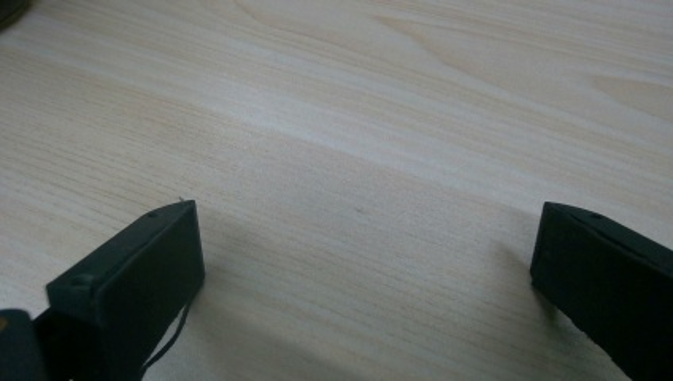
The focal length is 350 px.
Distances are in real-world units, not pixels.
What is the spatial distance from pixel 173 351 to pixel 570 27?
197 millimetres

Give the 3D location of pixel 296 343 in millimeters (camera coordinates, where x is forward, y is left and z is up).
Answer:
(94, 11, -42)

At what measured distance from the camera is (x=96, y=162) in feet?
0.392

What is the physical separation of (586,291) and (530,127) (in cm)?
7.3

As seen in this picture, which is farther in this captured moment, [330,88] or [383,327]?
[330,88]

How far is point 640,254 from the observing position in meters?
0.063

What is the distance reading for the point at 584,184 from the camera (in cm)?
11.7

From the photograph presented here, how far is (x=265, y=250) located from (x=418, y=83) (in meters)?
0.087

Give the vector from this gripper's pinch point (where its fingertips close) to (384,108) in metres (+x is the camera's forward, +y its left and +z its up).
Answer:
(0.019, -0.010, 0.040)

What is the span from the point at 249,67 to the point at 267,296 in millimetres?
92

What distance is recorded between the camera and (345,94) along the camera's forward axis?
0.440ft

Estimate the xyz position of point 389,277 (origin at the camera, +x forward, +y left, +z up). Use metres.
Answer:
(0.103, -0.016, -0.025)

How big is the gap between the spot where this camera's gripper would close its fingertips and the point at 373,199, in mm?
7

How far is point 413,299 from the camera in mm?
100

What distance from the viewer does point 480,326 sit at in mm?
97

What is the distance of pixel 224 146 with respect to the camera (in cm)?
12.3

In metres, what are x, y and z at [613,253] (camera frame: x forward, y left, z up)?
(0.067, -0.054, -0.012)

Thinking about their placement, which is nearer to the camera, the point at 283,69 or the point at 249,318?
the point at 249,318

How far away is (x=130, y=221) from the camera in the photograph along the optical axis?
109 mm

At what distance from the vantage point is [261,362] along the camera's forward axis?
0.092 m

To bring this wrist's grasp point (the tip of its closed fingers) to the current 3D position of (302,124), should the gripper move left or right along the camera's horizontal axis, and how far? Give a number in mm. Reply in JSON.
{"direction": "left", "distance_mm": 21}

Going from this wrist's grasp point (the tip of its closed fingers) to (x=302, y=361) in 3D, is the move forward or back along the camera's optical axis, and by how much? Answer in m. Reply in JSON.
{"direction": "back", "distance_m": 0.020}

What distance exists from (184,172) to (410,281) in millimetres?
83
